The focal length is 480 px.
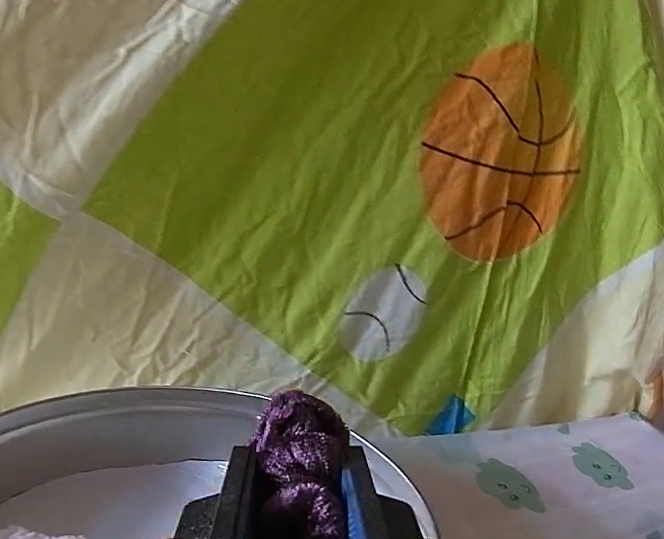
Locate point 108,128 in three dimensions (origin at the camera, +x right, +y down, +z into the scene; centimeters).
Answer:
(-13.3, -9.0, 25.9)

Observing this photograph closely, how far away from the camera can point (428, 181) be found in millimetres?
321

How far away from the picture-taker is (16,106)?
0.781 feet

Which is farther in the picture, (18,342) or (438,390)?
(438,390)

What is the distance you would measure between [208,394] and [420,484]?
156 mm

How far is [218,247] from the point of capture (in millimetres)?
312

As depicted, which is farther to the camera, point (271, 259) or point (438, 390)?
point (438, 390)

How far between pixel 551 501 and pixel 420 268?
0.188m

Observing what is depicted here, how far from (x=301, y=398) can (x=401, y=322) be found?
0.223 metres

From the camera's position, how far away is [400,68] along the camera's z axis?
0.305 meters

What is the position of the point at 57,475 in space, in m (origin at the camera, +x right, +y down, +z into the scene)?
(-0.181, 0.132, 0.254)

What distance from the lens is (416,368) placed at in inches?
13.77

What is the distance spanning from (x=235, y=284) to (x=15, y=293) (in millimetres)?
158

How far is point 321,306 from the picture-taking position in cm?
33.0

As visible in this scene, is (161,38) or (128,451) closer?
(161,38)

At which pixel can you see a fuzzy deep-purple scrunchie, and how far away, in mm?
(300,503), 94 mm

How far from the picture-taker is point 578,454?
0.327 metres

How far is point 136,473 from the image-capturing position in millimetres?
274
